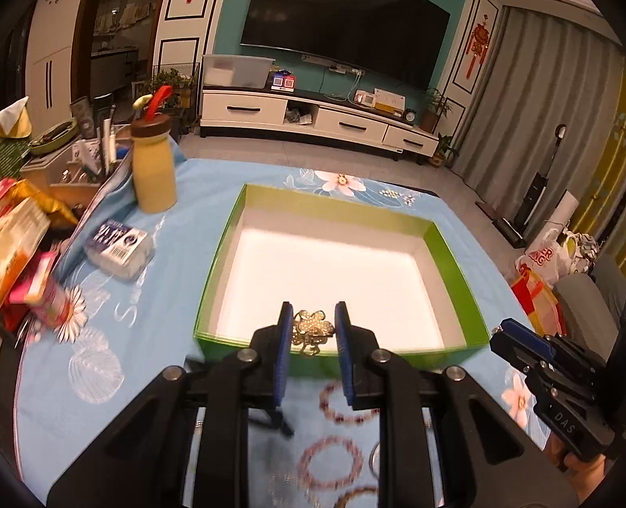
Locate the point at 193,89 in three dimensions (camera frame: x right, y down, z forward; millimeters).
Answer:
(-885, -1203, 1362)

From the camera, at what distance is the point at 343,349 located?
0.281ft

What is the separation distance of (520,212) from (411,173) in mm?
1065

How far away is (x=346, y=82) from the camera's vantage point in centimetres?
171.2

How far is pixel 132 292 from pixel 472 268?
54.7cm

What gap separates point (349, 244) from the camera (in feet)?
1.194

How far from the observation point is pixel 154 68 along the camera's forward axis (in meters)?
1.209

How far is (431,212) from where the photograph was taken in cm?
52.2

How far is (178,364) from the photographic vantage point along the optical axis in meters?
0.193

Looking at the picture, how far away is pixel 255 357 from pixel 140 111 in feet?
1.159

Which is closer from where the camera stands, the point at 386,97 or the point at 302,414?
the point at 302,414

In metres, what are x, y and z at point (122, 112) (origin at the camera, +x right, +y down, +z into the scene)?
(-2.125, -1.547, 1.773)

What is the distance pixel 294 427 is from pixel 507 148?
8.813 ft

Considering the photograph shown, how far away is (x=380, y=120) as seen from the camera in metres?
1.723

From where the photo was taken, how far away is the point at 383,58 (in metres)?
1.523

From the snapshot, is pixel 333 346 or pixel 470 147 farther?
pixel 470 147

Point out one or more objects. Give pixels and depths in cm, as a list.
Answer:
- open green box (449, 268): 28.7 cm
- tissue pack (120, 248): 22.2 cm
- gold pearl brooch (311, 331): 12.2 cm
- yellow bottle (154, 168): 27.8 cm

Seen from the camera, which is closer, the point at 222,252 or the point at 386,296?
the point at 222,252
